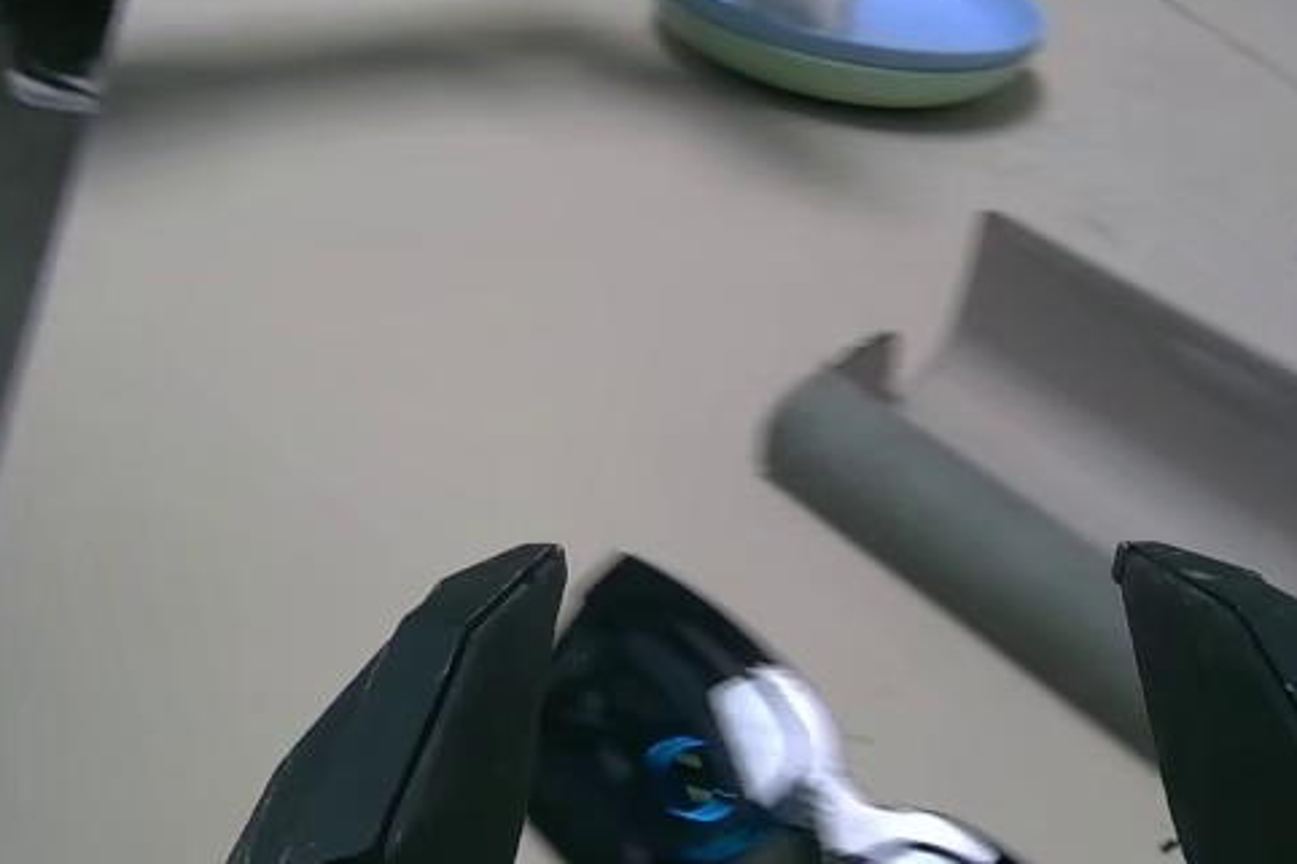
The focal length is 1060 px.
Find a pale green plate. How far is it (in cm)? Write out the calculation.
Location: (848, 82)
Edges: (673, 36), (985, 92)
Span in pixels = √((985 - 673)² + (92 - 36)²) = 317 px
Physical span ≈ 14.2 cm
Distance from the camera = focal length · physical span / span in pixels = 1060 · 14.2 / 317 = 47.5 cm
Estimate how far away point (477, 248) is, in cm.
32.6
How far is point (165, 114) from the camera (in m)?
0.353
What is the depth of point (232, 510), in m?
0.231
